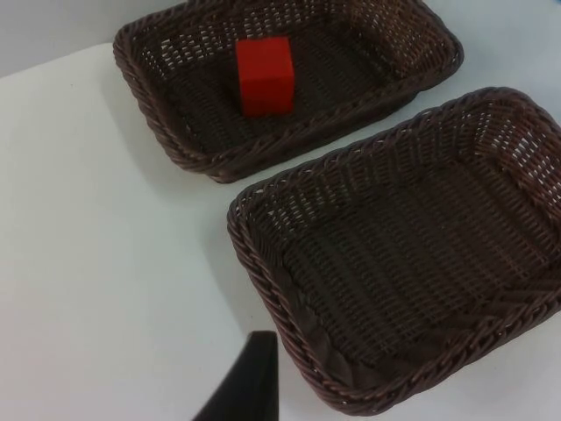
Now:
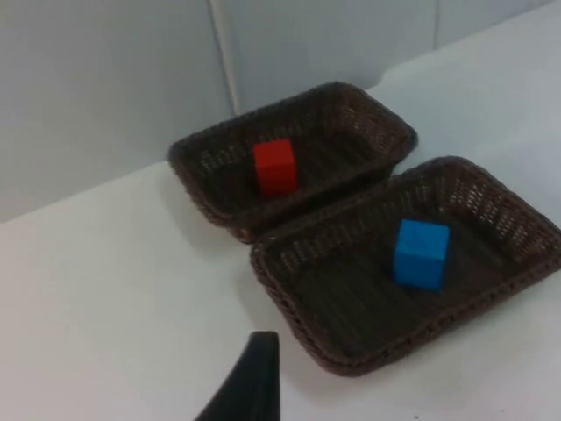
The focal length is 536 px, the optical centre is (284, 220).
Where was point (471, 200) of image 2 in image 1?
[519, 149]
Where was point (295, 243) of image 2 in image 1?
[289, 198]
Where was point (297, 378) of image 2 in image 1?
[283, 383]
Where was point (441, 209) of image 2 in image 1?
[477, 154]
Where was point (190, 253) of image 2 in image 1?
[146, 188]
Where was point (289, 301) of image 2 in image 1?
[282, 296]
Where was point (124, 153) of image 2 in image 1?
[53, 31]
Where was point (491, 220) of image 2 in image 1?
[542, 181]
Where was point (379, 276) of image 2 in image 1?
[393, 248]
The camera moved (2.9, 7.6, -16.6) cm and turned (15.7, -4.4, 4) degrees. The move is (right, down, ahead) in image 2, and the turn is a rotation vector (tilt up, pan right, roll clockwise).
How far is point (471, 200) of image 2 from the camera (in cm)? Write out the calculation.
Same point in image 1: (519, 149)
Lens distortion: small
With the camera's turn undone = (519, 149) rotated by (-15.7, 4.4, -4) degrees = (569, 278)
Shift in x = 569 − 471 = 98 px
Pixels from centre = 569 − 284 = 285 px
Depth = (focal length × move right − pixels from centre × move ahead) / shift = (536 × 2.9 − 285 × (-16.6)) / 98 = (1554.4 − (-4731)) / 98 = 6285.4 / 98 = 64.1 cm
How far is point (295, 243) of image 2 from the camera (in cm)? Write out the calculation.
Same point in image 1: (289, 198)
Lens distortion: small
With the camera's turn undone = (289, 198) rotated by (-15.7, 4.4, -4) degrees = (335, 346)
Shift in y = 346 − 243 = 103 px
Pixels from centre = 346 − 220 = 126 px
Depth = (focal length × move down − pixels from centre × move ahead) / shift = (536 × 7.6 − 126 × (-16.6)) / 103 = (4073.6 − (-2091.6)) / 103 = 6165.2 / 103 = 59.9 cm
